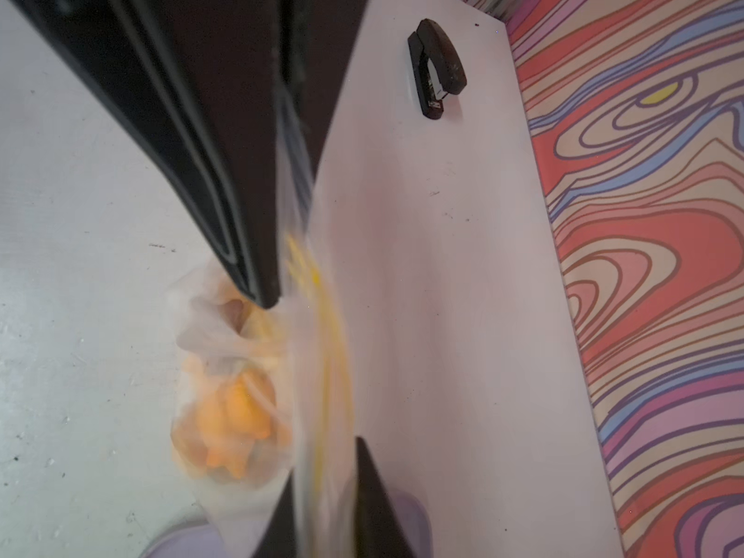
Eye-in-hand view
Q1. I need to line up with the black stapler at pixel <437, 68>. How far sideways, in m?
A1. 0.110 right

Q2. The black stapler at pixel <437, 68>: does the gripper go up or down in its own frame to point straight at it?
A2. up

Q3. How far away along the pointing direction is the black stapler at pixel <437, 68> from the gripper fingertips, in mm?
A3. 360

